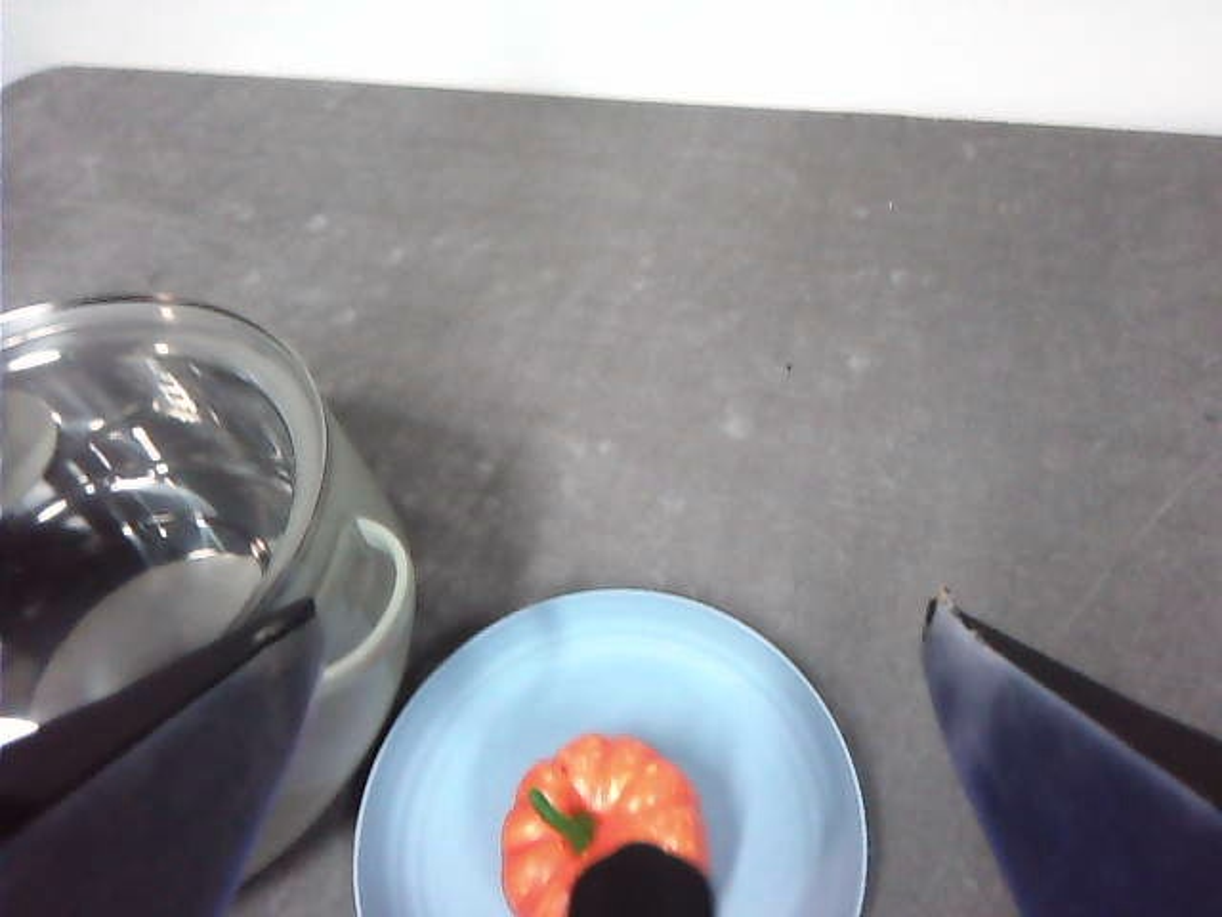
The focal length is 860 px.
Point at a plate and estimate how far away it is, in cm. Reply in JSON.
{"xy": [766, 728], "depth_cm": 37.6}
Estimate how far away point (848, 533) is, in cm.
43.9
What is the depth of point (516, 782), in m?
0.373
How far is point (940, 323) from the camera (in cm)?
52.7
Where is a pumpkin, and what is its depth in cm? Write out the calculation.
Pixel: (606, 814)
Endpoints: (503, 849), (691, 786)
Size in pixels = sqrt((691 - 503)^2 + (849 - 786)^2) = 198 px
True size: about 7.1 cm
Depth = focal length * true size / size in pixels = 860 * 7.1 / 198 = 30.8 cm
